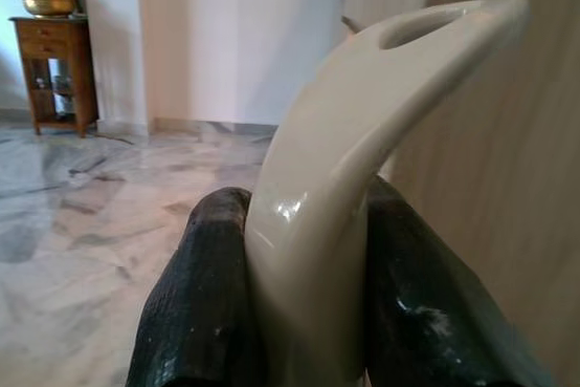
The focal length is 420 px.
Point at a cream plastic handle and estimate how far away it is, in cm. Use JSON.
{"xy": [322, 220], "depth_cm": 5.8}
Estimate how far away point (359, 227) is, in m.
0.063
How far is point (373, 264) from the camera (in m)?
0.065
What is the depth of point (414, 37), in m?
0.068
